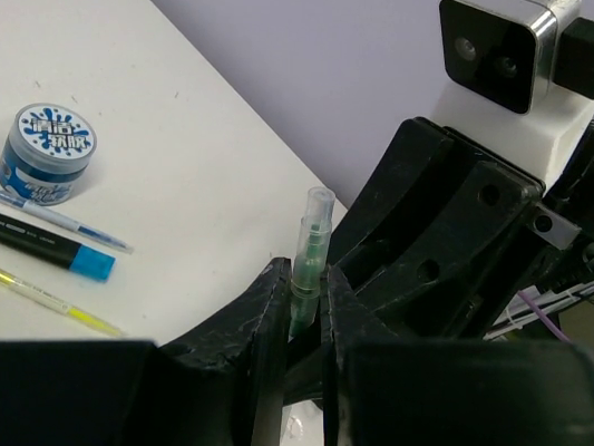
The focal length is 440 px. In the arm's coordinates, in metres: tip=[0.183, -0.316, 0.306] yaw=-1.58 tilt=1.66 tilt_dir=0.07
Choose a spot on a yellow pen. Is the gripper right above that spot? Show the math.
Yellow pen: pixel (22, 287)
Spot straight below the gripper: (305, 272)
Offset right in the picture ≈ -0.078 m
Offset up in the picture ≈ 0.119 m, after correcting for the viewing angle (in raw pixels, the point is below the landing spot)
Picture right, in the arm's axes = (cos(yaw), sin(yaw)) = (cos(-1.58), sin(-1.58)) = (-0.009, -1.000)
Picture up, in the arm's axes = (-sin(yaw), cos(yaw)) = (1.000, -0.009)
Move = offset right * picture right + offset up * picture up = -0.078 * (-0.009, -1.000) + 0.119 * (1.000, -0.009) = (0.120, 0.077) m
Target = tip + move = (0.183, -0.316) + (0.120, 0.077) = (0.303, -0.239) m
Length of the move = sqrt(0.120^2 + 0.077^2) = 0.143 m
Lined up (within 0.02 m)? 0.143 >= 0.02, so no
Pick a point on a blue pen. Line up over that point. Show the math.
Blue pen: pixel (29, 207)
Spot straight below the gripper: (305, 272)
Offset right in the picture ≈ -0.107 m
Offset up in the picture ≈ 0.190 m
Picture right, in the arm's axes = (cos(yaw), sin(yaw)) = (cos(-1.58), sin(-1.58)) = (-0.009, -1.000)
Picture up, in the arm's axes = (-sin(yaw), cos(yaw)) = (1.000, -0.009)
Move = offset right * picture right + offset up * picture up = -0.107 * (-0.009, -1.000) + 0.190 * (1.000, -0.009) = (0.191, 0.105) m
Target = tip + move = (0.183, -0.316) + (0.191, 0.105) = (0.374, -0.211) m
Length of the move = sqrt(0.191^2 + 0.105^2) = 0.218 m
Lined up before moving (within 0.02 m)? 0.218 >= 0.02, so no
